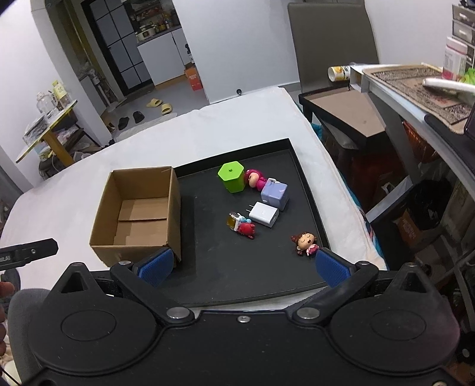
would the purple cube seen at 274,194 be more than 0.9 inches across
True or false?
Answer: true
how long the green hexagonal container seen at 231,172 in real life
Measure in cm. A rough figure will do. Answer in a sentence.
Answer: The overall length of the green hexagonal container seen at 231,172 works out to 6 centimetres.
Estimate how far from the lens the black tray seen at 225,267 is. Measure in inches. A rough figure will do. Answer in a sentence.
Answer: Looking through the camera, the black tray seen at 225,267 is about 14 inches away.
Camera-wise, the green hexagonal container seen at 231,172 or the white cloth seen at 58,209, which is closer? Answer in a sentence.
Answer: In this photo, of the green hexagonal container seen at 231,172 and the white cloth seen at 58,209, the one closer to the camera is the green hexagonal container.
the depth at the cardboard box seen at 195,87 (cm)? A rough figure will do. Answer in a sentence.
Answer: The camera is separated from the cardboard box seen at 195,87 by 200 centimetres.
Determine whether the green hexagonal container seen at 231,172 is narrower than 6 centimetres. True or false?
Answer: true
